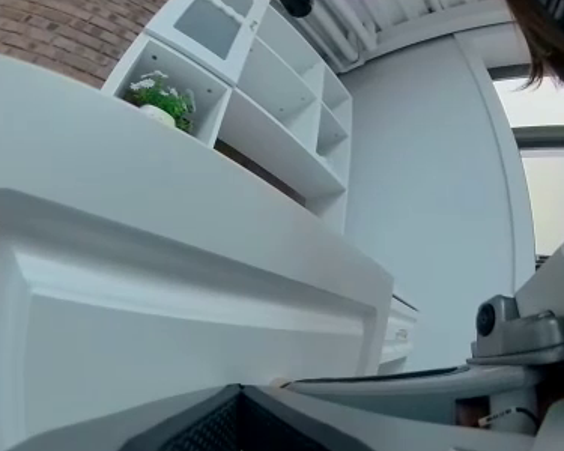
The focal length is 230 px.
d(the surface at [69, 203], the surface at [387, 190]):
1443 mm
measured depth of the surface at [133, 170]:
86 mm
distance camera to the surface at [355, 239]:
1315 mm
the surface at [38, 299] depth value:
53 mm
